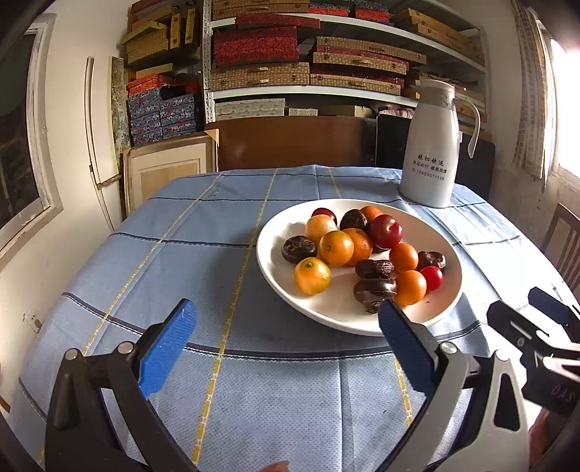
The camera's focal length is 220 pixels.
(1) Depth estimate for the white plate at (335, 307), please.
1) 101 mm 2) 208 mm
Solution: 2
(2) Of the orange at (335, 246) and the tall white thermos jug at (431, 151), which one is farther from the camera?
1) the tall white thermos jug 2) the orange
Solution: 1
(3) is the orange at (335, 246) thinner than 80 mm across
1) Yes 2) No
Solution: 1
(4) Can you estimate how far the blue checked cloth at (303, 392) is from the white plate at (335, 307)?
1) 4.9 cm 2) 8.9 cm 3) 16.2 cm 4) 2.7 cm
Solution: 2
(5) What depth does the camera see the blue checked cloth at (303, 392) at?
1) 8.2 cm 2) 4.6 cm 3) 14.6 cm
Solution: 3
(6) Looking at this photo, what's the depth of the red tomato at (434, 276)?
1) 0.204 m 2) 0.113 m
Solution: 1
